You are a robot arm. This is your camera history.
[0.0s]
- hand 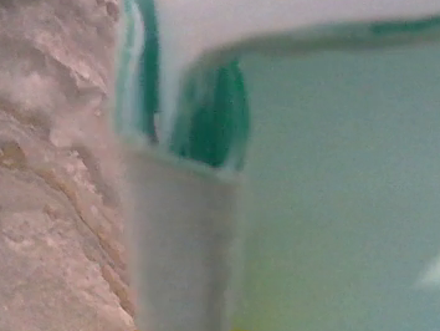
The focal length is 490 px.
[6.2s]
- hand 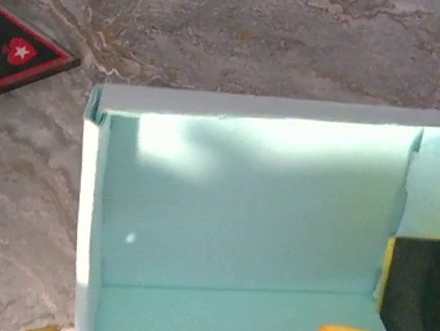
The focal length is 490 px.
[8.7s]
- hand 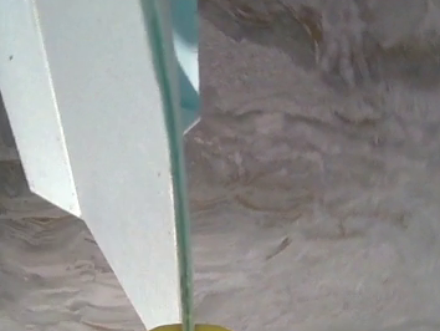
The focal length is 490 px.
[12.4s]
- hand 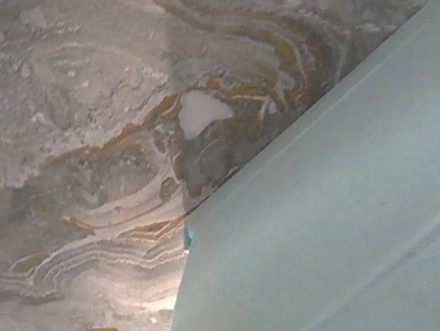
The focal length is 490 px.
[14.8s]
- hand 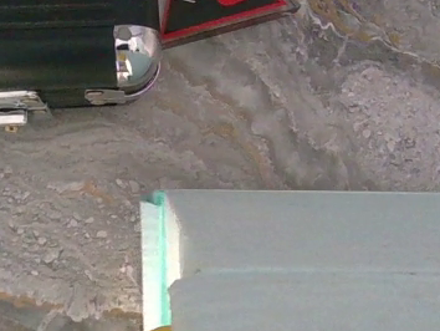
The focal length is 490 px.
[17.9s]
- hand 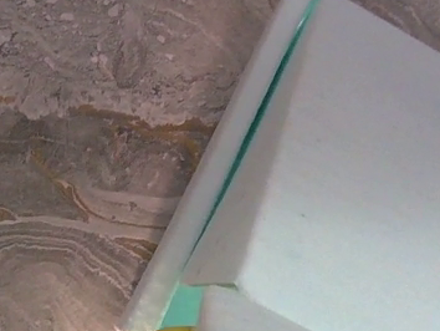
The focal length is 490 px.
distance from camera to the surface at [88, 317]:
5.4 inches
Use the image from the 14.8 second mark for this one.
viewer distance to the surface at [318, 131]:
8.8 inches
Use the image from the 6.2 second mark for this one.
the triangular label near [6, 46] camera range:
9.6 inches
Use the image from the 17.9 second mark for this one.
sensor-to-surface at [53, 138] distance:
5.8 inches
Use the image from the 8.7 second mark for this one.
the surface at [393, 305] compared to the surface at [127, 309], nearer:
the surface at [127, 309]
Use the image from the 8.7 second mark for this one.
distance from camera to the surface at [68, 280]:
12.4 inches
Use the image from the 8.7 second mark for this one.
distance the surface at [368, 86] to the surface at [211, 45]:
5.1 inches
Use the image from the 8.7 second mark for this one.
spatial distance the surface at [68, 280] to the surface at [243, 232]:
5.0 inches
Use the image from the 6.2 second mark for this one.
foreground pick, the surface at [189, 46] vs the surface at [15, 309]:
the surface at [15, 309]
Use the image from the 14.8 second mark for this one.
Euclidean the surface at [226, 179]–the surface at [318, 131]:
1.9 inches
